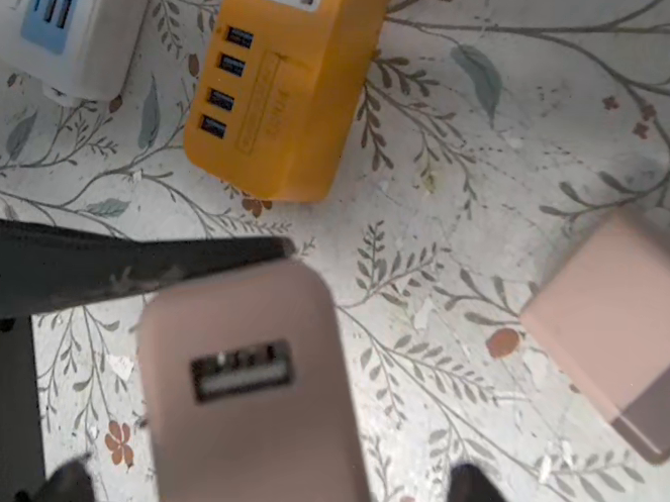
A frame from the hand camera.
1. In terms of distance from the camera, does the spot at pixel column 434, row 499 exceed the spot at pixel column 132, row 375? Reply YES or NO.
NO
2. Which of the spot at pixel column 172, row 499 and the spot at pixel column 421, row 109 is at the greater distance from the camera? Tell me briefly.
That would be the spot at pixel column 421, row 109.
3. Farther one, the spot at pixel column 88, row 335 or the spot at pixel column 299, row 192? Tell me briefly.
It would be the spot at pixel column 88, row 335.
4. what is distance of the spot at pixel column 75, row 431 to the camera
Tell me briefly.
Its depth is about 32.5 cm.
5. Between the spot at pixel column 75, row 431 and the spot at pixel column 421, row 109, how far is it? Tell me briefly.
~21.5 cm
6. how far is it the spot at pixel column 434, row 499 to the spot at pixel column 132, row 375
Tell me briefly.
I get 13.8 cm.
